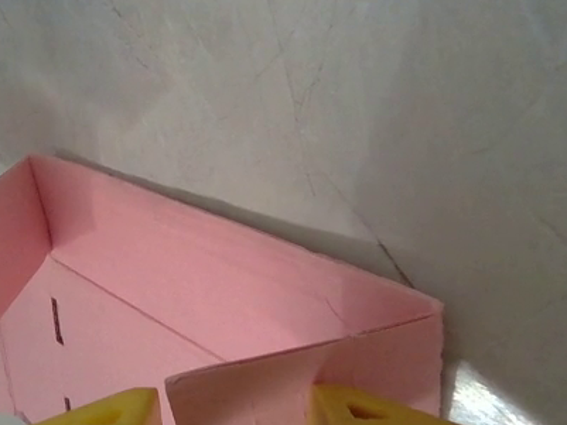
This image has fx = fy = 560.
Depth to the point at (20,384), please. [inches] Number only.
9.8
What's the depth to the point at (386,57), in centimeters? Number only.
9.3
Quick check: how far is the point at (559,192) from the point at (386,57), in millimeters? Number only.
33
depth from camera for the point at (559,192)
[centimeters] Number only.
8.2
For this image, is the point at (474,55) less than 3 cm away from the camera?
Nope.
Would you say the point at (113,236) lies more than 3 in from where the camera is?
Yep.
